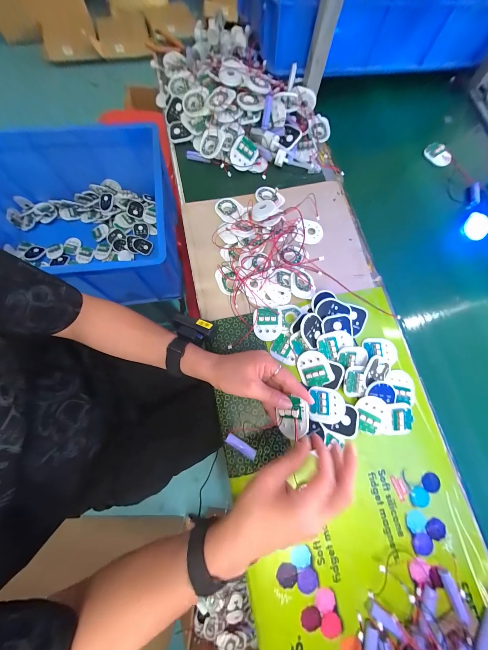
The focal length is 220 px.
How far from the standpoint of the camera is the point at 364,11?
1.376 feet

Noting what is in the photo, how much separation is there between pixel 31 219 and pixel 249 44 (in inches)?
33.33

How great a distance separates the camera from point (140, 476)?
16.60 inches

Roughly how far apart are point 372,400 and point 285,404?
0.152 m

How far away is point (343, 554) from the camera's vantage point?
320 millimetres

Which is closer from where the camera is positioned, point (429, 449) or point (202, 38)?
point (429, 449)

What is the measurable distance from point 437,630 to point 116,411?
1.819ft

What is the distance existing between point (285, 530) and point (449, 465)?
0.311 m

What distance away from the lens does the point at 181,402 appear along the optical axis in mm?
484

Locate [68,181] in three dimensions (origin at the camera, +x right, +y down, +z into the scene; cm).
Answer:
(-60.3, -49.2, 76.9)

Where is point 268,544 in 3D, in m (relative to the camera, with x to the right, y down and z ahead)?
(0.025, 0.222, 0.226)

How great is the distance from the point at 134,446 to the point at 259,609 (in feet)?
0.994

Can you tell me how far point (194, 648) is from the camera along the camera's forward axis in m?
0.792

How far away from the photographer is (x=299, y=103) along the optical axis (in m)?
0.477

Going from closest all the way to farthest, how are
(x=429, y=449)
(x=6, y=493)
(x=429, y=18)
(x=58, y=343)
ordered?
(x=6, y=493) < (x=429, y=449) < (x=58, y=343) < (x=429, y=18)

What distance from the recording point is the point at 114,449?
41.4cm

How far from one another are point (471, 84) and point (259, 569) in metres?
1.110

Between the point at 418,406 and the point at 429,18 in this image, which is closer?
the point at 418,406

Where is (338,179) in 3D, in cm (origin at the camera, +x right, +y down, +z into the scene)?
(20.9, -32.3, 49.6)

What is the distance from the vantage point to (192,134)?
49.3 cm

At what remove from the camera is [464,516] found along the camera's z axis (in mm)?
339

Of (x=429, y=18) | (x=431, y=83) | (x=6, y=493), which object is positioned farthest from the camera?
(x=431, y=83)

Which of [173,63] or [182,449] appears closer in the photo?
[182,449]
